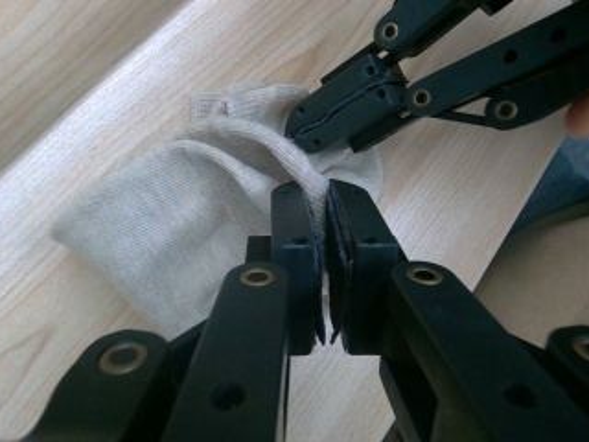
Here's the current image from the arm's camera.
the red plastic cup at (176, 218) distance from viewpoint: Not in this picture.
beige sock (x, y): (173, 221)
